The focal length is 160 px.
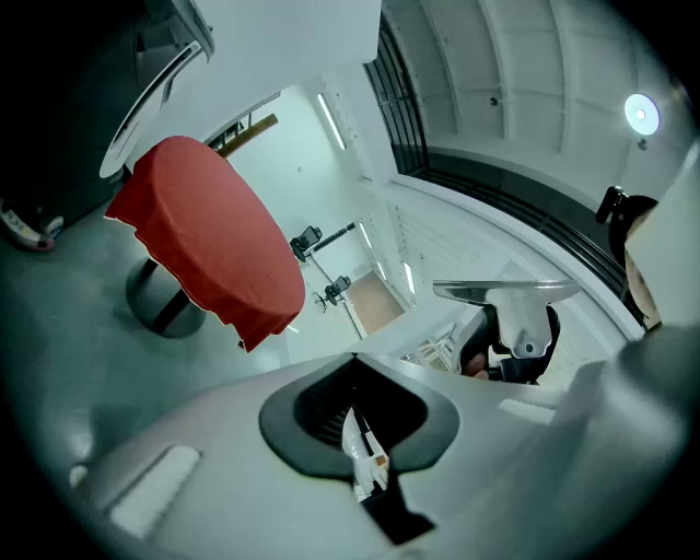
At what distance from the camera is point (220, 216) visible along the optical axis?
48.8cm

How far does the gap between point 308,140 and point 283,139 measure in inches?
20.27

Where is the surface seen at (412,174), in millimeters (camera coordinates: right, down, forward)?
(1308, -2222, 3092)

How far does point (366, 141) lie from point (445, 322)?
283.2 cm

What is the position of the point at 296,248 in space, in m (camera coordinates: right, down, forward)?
(-1.328, -0.701, 3.849)

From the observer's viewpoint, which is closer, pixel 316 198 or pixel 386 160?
pixel 386 160

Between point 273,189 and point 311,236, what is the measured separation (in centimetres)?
140.4

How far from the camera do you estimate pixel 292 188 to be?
336.4cm

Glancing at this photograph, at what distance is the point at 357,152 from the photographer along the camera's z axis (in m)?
3.15

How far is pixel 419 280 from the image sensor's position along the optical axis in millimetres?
4400

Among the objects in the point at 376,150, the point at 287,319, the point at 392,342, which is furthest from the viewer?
the point at 376,150

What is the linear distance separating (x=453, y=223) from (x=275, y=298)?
2.17 m

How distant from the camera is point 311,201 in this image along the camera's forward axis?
12.211 feet

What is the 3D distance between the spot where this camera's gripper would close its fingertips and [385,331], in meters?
1.22

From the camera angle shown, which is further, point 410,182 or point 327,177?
point 327,177

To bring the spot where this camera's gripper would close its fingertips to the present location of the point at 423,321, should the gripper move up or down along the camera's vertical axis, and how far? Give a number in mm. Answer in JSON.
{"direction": "down", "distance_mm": 282}

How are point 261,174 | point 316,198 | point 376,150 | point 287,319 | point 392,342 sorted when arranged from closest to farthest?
point 287,319 → point 392,342 → point 376,150 → point 261,174 → point 316,198

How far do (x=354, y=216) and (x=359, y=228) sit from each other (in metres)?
0.74

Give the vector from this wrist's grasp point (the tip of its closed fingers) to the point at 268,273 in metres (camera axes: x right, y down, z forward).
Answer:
(-0.349, -0.069, 0.523)

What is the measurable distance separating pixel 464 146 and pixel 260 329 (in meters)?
5.11

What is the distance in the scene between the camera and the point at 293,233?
162.51 inches

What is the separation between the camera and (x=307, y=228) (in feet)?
12.83

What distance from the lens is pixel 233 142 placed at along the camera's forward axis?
155.1 cm

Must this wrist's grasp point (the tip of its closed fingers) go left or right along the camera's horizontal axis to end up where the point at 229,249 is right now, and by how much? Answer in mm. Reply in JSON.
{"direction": "left", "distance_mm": 407}

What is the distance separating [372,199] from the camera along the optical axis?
4027mm

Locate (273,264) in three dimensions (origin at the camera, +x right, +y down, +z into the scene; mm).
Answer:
(-373, -65, 746)

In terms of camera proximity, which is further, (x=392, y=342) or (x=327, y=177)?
(x=327, y=177)
